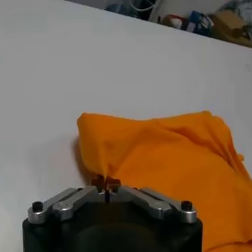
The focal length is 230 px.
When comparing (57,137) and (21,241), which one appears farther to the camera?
(57,137)

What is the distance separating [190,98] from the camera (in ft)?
1.482

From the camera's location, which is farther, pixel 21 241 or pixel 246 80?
pixel 246 80

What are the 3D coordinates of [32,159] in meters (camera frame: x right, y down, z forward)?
(-0.099, 0.035, 0.227)

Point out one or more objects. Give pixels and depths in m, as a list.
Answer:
- shirt (180, 164): 0.297 m

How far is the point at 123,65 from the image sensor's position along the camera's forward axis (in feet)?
1.395

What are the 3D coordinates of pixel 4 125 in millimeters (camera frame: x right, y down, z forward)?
(-137, 0, 236)

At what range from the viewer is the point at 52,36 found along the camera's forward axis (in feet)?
1.277

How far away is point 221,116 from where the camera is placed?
0.455m

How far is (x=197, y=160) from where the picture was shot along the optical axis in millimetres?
307

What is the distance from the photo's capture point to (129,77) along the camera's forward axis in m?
0.410

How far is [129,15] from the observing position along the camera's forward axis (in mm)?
1831

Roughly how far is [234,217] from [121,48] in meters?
0.352

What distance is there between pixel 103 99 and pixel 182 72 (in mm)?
241

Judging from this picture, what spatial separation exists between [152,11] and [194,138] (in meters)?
1.833

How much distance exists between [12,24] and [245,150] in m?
0.454

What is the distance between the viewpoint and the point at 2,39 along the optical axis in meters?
0.326

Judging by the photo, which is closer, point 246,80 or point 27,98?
point 27,98
